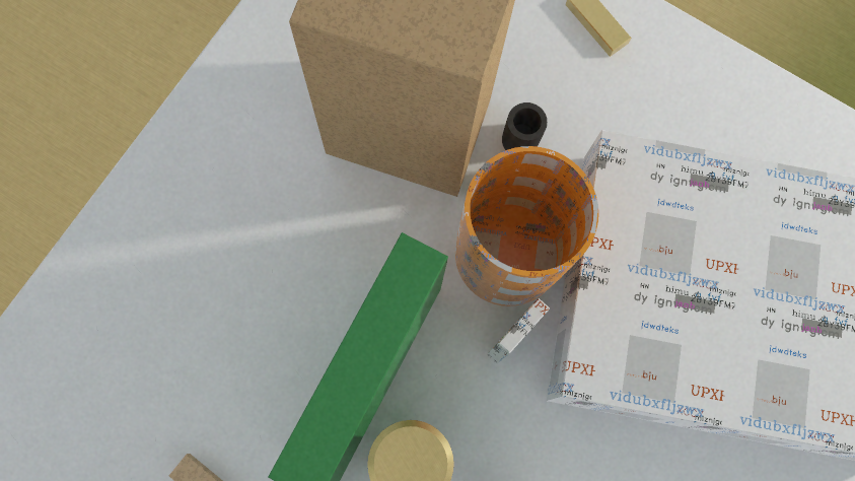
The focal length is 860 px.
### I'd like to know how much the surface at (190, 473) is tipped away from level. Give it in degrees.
0

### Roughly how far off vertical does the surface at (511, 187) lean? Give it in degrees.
1

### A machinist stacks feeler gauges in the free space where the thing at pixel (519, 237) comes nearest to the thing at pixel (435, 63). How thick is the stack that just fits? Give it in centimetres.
1.8

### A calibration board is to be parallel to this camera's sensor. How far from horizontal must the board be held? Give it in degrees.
13

